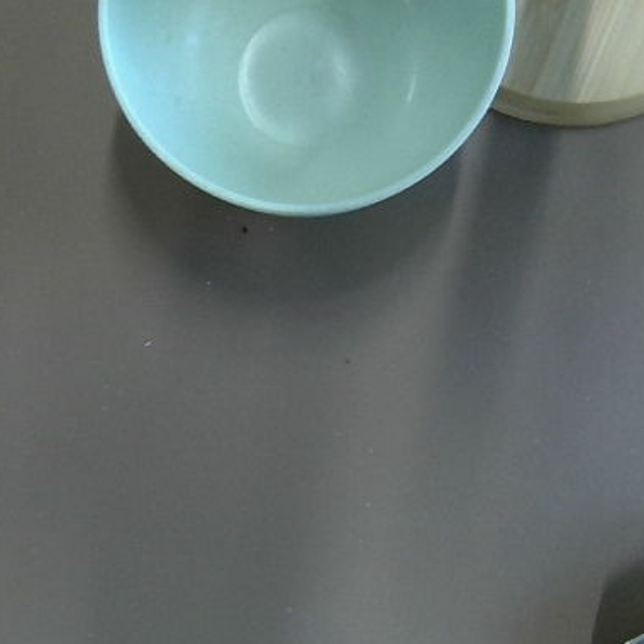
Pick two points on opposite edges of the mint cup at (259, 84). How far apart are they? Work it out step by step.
Real size ≈ 12.4 cm
Edges: (112, 84), (499, 84)
Size in pixels = 499 − 112 = 387 px
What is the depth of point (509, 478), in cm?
29.9
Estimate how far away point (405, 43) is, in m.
0.293
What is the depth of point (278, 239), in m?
0.306
